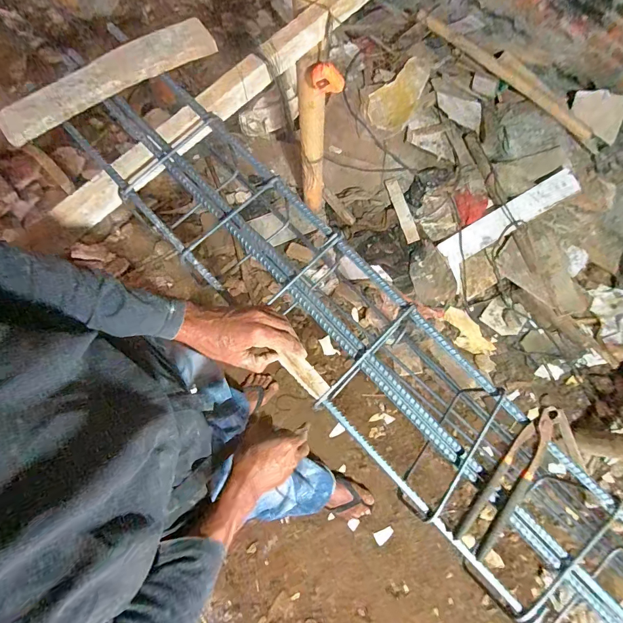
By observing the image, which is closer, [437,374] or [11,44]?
[437,374]

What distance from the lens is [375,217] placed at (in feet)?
4.530

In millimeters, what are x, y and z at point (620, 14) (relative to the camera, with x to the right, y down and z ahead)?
(1182, -1137, 1391)

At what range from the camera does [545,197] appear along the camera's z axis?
1345mm

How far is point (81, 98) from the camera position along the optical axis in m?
0.595

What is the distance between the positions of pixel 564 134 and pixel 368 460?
1.499 metres

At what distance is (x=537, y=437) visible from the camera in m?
0.495

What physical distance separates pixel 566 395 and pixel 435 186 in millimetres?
873

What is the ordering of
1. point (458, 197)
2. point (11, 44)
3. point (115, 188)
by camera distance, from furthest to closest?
point (11, 44)
point (458, 197)
point (115, 188)

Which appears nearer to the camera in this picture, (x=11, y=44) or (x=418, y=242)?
(x=418, y=242)

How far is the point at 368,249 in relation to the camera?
136.1 cm

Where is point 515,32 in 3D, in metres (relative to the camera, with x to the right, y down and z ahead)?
(0.885, -1.213, 1.581)

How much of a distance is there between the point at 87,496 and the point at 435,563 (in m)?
1.206

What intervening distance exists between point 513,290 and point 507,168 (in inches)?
18.25

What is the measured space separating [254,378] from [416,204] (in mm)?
879

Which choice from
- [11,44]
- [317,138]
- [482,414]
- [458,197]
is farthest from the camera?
[11,44]

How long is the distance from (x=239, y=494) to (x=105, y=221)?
4.581 ft

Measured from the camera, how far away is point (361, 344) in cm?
53.1

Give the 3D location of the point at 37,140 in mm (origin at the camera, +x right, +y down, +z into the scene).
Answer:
(-457, -285, 606)

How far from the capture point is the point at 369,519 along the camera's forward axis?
1.160 metres

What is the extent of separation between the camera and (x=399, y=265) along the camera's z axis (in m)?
1.339

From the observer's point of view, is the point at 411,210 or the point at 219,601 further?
the point at 411,210

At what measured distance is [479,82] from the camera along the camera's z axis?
1.510 meters
